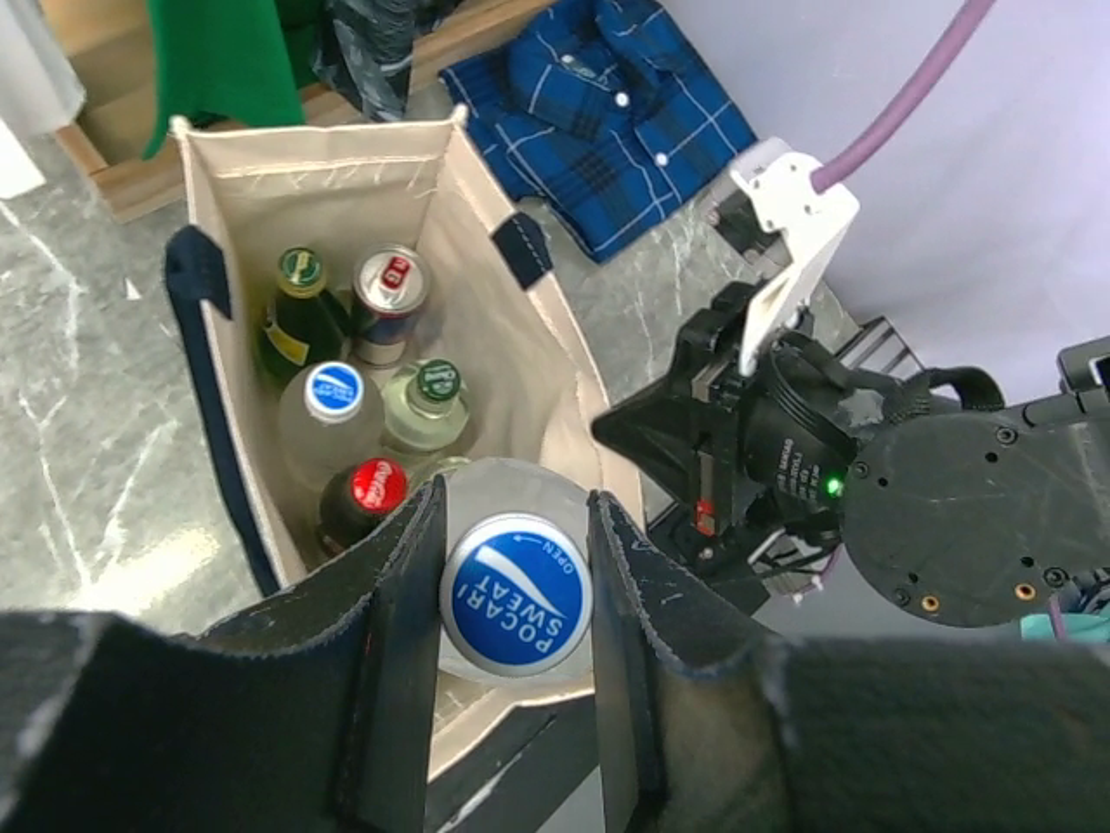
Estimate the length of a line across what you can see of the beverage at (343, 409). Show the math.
True size ≈ 6.4 cm
Opposite edges: (284, 450), (375, 388)
Size in pixels = √((375 - 284)² + (450 - 388)²) = 110 px
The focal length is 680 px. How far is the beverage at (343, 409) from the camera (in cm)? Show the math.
Distance from the camera = focal length × true size / size in pixels = 680 × 6.4 / 110 = 39.6 cm
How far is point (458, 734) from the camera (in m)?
0.315
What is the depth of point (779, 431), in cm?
26.7
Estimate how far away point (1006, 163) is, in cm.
59.9
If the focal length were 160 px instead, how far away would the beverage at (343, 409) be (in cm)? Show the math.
Distance from the camera = focal length × true size / size in pixels = 160 × 6.4 / 110 = 9.3 cm
